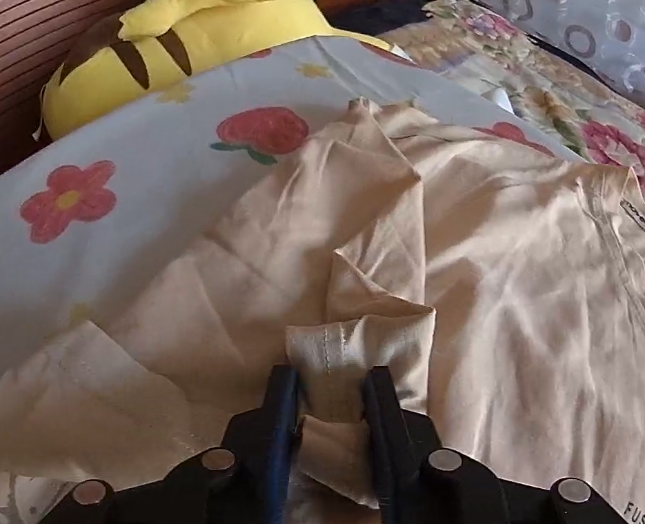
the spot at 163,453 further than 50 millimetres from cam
yes
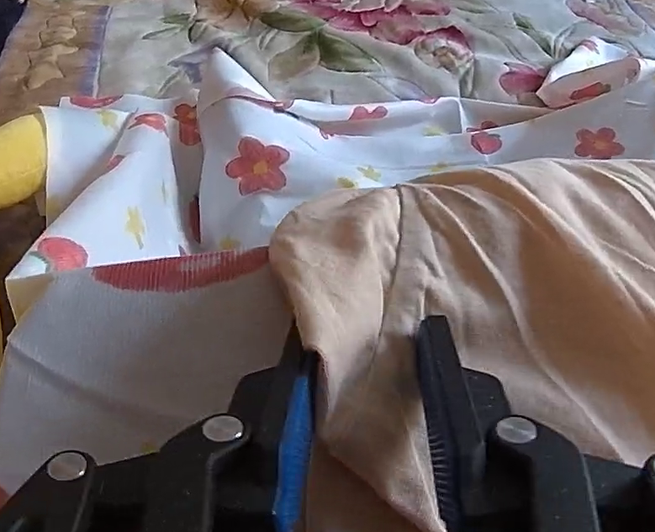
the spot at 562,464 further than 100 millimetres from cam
no
